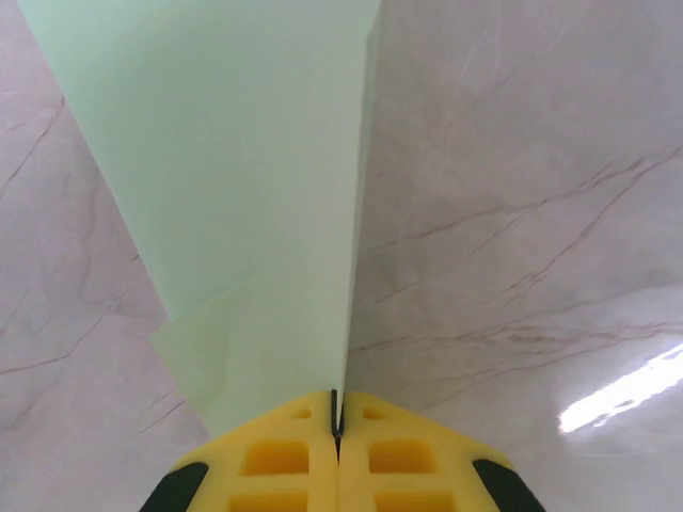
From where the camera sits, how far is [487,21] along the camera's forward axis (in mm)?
93

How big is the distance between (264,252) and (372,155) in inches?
1.43

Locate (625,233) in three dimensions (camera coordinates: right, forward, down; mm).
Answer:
(62, 88, -5)

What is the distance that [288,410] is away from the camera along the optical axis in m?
0.080

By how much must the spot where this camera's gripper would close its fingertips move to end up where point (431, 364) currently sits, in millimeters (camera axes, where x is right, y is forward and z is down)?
(22, 6, -10)

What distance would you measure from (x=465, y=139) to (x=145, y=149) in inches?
3.31

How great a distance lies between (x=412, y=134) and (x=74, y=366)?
116 mm

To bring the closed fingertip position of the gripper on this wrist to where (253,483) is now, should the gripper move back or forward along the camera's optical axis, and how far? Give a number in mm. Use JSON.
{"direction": "back", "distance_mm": 36}

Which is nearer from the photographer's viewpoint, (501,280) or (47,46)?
(501,280)

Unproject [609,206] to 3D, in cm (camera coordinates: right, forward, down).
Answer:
(5.9, 8.9, -1.1)

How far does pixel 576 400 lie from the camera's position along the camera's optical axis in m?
0.091

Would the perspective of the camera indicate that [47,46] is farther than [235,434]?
Yes

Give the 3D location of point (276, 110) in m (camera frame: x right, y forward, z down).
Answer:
(-0.015, 0.105, -0.037)

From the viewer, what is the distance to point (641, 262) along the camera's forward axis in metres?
0.088

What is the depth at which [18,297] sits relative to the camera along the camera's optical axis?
0.417ft

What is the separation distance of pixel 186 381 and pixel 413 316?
0.212 feet

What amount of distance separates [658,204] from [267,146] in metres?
0.089

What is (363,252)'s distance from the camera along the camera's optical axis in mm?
101

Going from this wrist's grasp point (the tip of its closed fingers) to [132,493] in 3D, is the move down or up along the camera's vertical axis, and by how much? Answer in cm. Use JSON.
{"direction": "down", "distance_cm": 3.3}

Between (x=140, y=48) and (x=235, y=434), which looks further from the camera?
(x=140, y=48)

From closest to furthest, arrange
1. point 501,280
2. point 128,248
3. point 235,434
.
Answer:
point 235,434, point 501,280, point 128,248

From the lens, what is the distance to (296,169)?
0.343 ft

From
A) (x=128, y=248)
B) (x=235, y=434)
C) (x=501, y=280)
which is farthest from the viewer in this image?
(x=128, y=248)

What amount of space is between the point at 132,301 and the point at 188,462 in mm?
68

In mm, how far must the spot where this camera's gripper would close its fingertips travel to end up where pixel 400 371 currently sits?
18

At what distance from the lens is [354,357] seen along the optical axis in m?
0.103

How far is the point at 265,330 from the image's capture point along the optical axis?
0.108 metres
